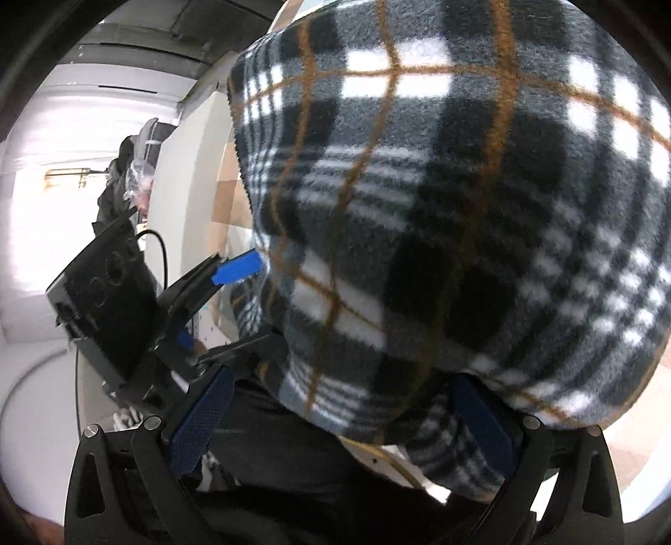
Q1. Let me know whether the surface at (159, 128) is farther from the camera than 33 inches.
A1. yes

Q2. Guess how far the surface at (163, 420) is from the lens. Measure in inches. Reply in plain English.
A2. The surface at (163, 420) lies at roughly 2.6 inches from the camera.

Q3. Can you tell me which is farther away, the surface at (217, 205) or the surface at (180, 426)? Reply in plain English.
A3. Comparing the surface at (180, 426) and the surface at (217, 205), the more distant object is the surface at (217, 205).

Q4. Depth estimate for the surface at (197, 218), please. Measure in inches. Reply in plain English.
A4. Along the camera's viewing axis, the surface at (197, 218) is 14.1 inches out.

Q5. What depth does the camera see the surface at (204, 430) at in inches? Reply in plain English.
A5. The depth of the surface at (204, 430) is 3.1 inches.

